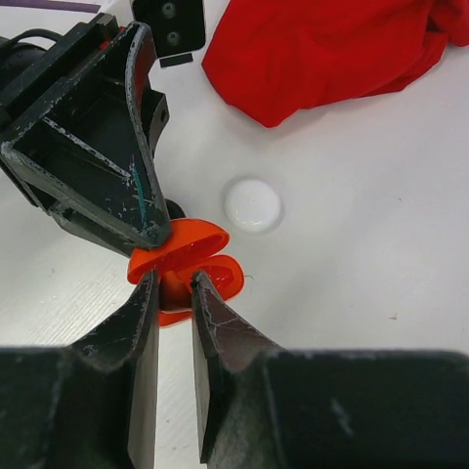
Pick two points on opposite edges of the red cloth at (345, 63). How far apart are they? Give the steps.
Real size ≈ 22.5 cm
Opposite edges: (203, 63), (436, 63)
Apparent size = 436 − 203 = 233 px
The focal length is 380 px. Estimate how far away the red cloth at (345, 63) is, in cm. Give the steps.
Distance = focal length × real size ÷ apparent size = 380 × 22.5 ÷ 233 = 36.7 cm
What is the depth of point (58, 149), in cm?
17.6
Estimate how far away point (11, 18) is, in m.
0.438
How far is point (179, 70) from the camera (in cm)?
40.1
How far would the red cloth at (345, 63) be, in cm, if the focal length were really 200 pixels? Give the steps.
Distance = focal length × real size ÷ apparent size = 200 × 22.5 ÷ 233 = 19.3 cm
